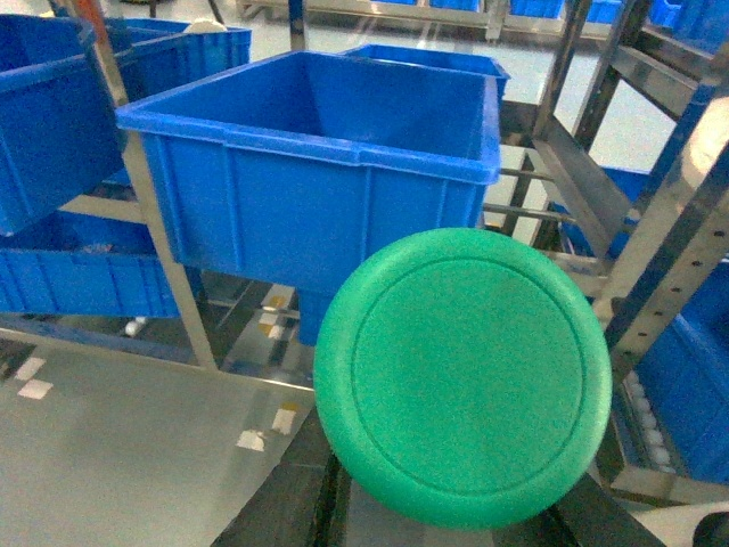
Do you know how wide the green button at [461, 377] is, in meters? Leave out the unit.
0.041
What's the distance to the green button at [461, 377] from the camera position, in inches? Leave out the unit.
2.6
